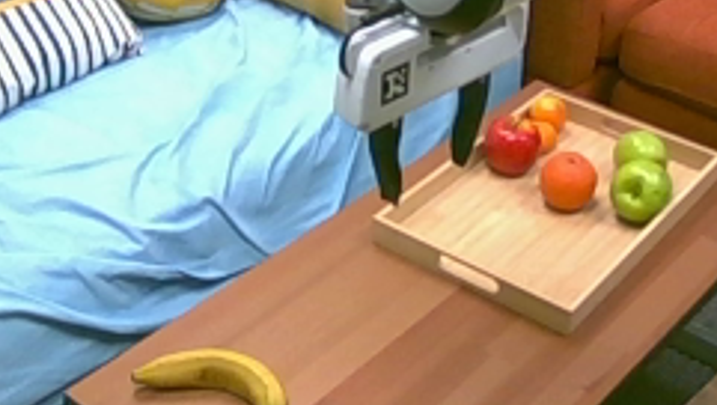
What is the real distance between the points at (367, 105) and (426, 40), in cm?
7.4
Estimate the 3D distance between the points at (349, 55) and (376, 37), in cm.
2.8
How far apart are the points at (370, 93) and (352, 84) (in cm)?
1.6
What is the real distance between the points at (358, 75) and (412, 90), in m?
0.06
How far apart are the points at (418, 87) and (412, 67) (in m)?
0.02
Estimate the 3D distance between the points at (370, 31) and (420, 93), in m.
0.08
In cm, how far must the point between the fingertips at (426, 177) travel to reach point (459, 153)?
4.1
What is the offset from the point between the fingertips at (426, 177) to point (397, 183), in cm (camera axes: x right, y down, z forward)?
-2.7, 0.5, -4.8
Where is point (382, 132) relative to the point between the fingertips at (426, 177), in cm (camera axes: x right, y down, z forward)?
-3.9, -3.7, -8.2
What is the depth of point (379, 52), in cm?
90.8
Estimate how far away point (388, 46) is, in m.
0.91
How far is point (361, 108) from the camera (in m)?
0.92
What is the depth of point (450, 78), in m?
0.99
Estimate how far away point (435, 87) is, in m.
0.98
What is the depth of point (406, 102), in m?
0.96
